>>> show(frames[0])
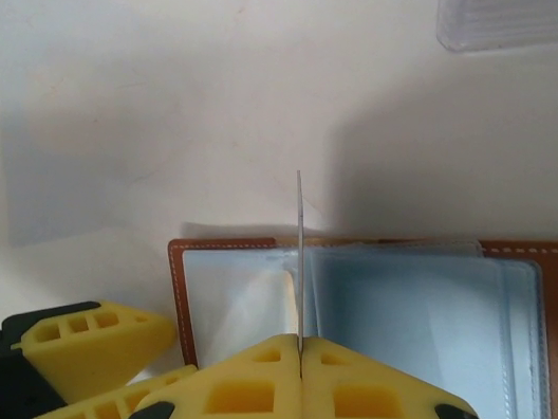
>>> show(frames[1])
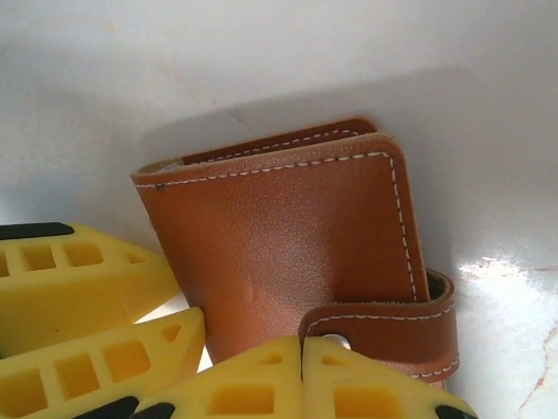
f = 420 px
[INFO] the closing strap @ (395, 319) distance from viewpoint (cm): 9.1
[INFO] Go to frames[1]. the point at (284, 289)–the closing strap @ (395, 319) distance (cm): 2.9
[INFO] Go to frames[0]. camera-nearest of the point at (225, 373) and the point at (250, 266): point at (225, 373)
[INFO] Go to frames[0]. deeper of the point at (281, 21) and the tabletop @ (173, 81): tabletop @ (173, 81)
